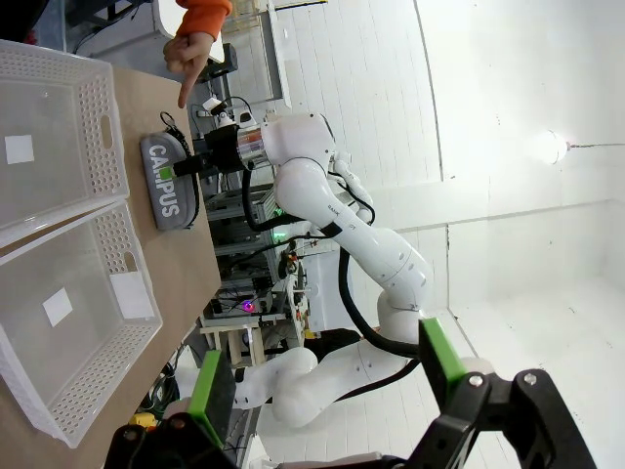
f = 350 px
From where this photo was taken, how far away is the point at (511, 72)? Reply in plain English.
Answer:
The point at (511, 72) is at a depth of 3.41 meters.
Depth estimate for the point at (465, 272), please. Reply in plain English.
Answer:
From the viewpoint of this photo, the point at (465, 272) is 4.25 meters away.
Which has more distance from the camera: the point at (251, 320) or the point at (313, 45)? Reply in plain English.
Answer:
From the camera's viewpoint, the farther of the point at (313, 45) and the point at (251, 320) is the point at (313, 45).
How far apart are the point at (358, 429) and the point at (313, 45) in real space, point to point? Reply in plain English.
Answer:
From the point at (358, 429) to the point at (313, 45) it is 3.95 meters.
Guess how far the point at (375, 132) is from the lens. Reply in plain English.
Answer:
The camera's distance to the point at (375, 132) comes out to 3.90 meters.
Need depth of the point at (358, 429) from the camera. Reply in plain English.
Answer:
The z-distance from the camera to the point at (358, 429) is 2.63 meters.
